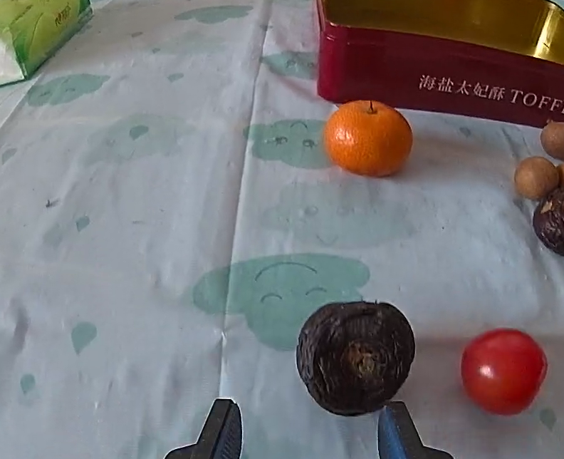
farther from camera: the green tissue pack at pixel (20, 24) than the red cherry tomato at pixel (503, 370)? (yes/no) Yes.
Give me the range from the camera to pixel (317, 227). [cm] 19.4 cm.
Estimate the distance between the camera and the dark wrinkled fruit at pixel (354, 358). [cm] 12.8 cm.
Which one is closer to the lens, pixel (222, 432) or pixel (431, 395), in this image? Pixel (222, 432).
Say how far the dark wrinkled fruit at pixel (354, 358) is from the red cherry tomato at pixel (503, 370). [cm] 5.0 cm.
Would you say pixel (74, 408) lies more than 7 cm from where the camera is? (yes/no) Yes.
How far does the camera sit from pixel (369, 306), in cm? 13.4 cm.
